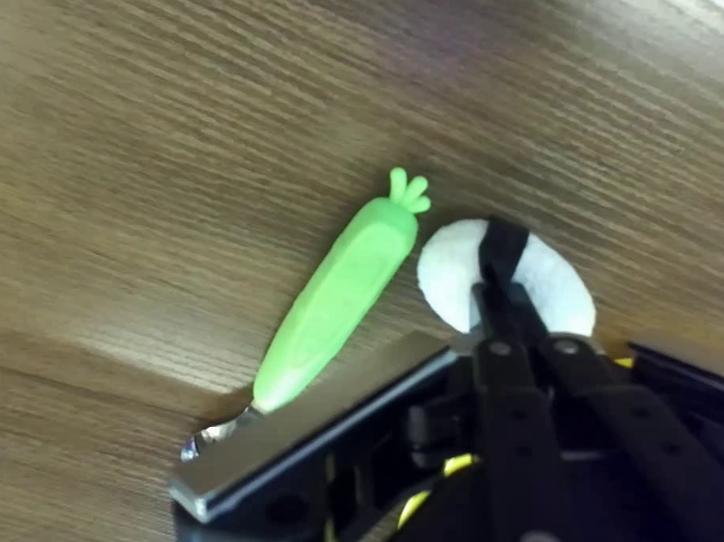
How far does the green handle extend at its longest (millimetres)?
Physically, the green handle is about 96 millimeters in length.
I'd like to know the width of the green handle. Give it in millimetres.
From the image, the width of the green handle is estimated at 21 millimeters.
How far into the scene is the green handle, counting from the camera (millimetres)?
The camera sees the green handle at a depth of 185 millimeters.
